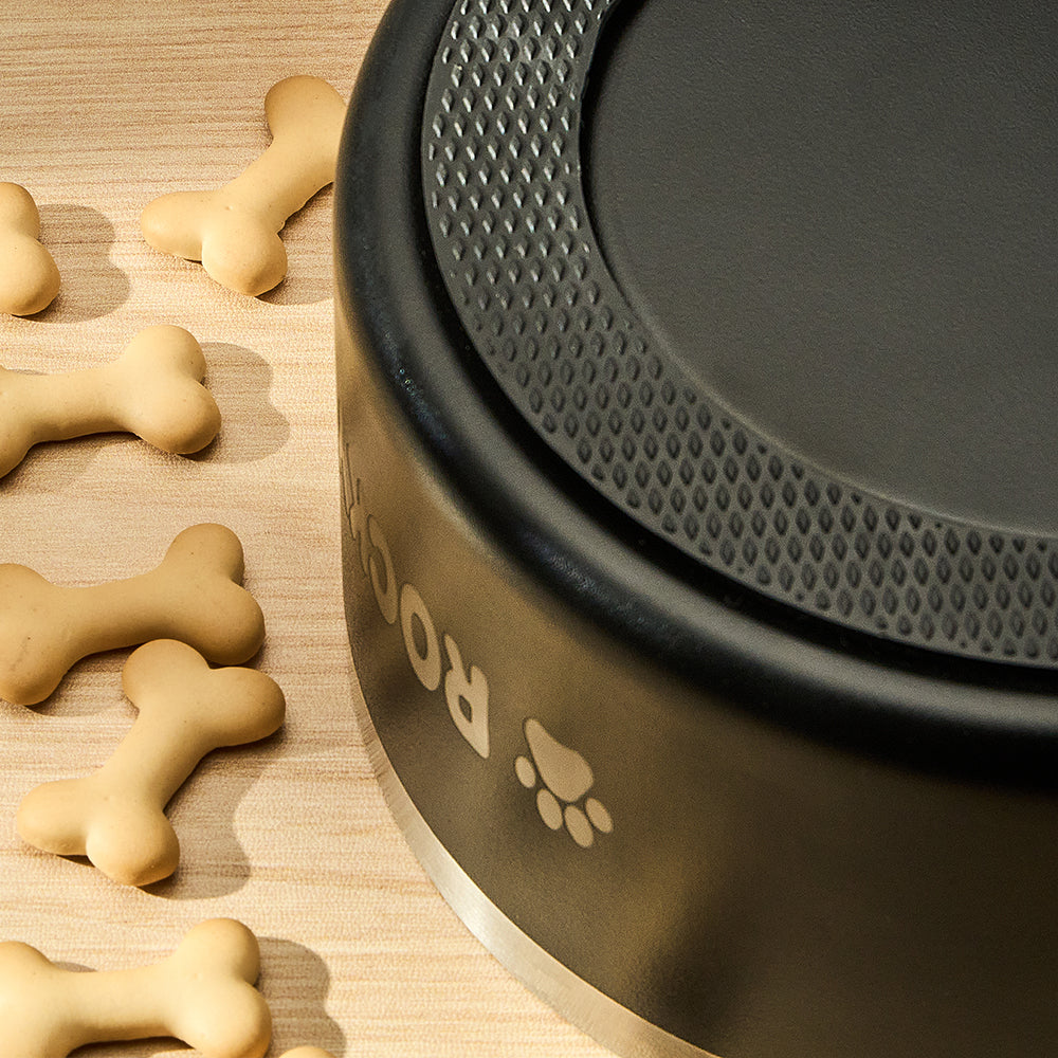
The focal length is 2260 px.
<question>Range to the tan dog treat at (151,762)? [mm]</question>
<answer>317</answer>
